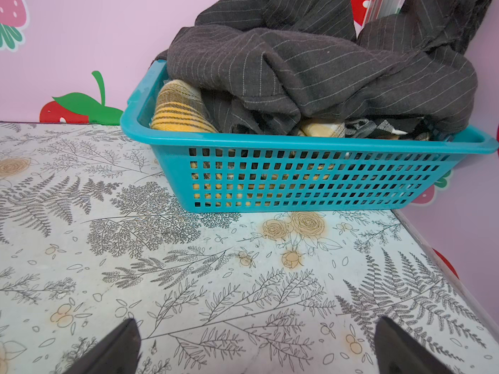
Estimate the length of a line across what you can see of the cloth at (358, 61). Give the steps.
Physical size ≈ 29.0 cm
Endpoints: (168, 61), (468, 61)
Size in the image = 468 − 168 = 300 px
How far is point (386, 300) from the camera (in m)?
0.213
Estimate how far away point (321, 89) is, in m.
0.200
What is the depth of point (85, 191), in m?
0.274
